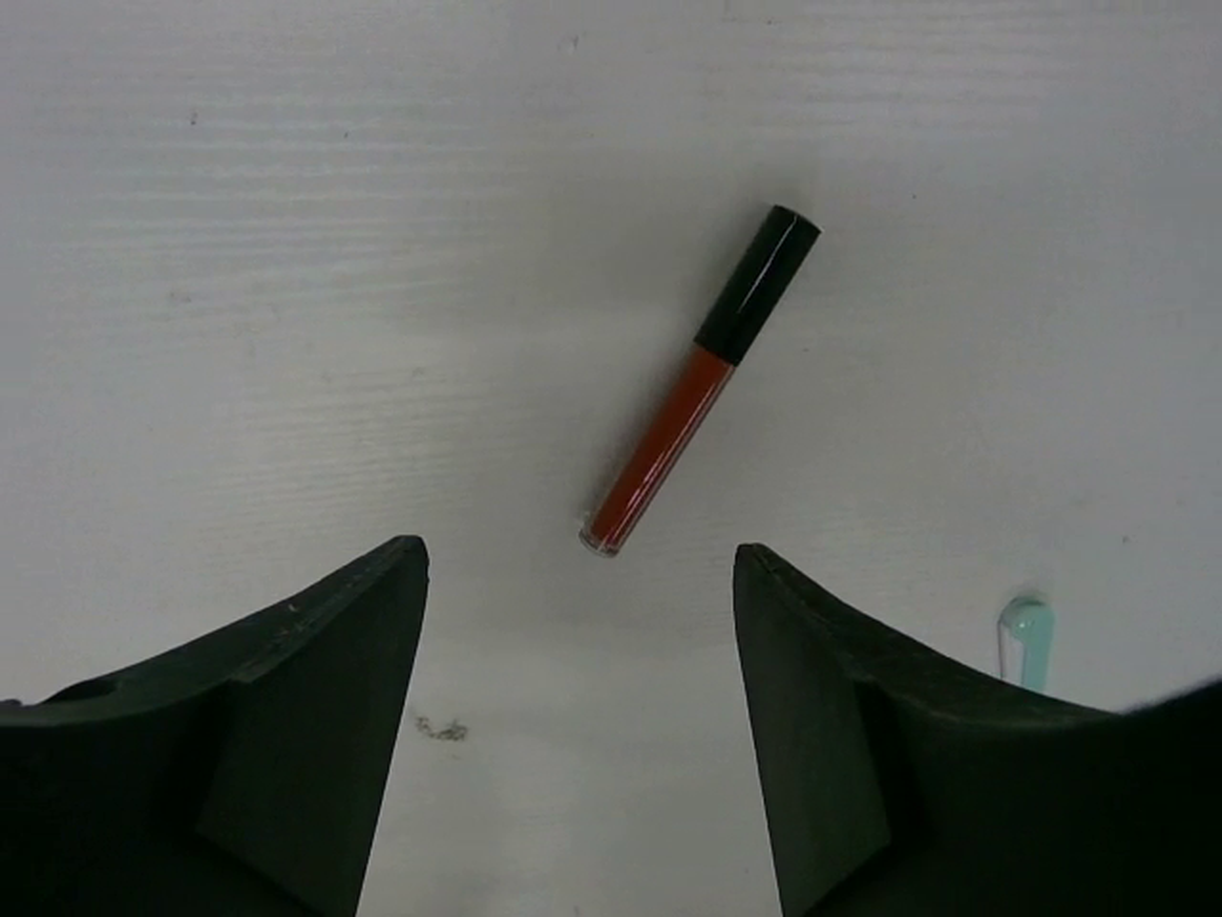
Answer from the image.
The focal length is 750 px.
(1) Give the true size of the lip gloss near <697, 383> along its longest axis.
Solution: 10.4 cm, roughly.
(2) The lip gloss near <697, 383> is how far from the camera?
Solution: That's 19.2 cm.
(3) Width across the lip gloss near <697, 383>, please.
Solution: My estimate is 1.2 cm.
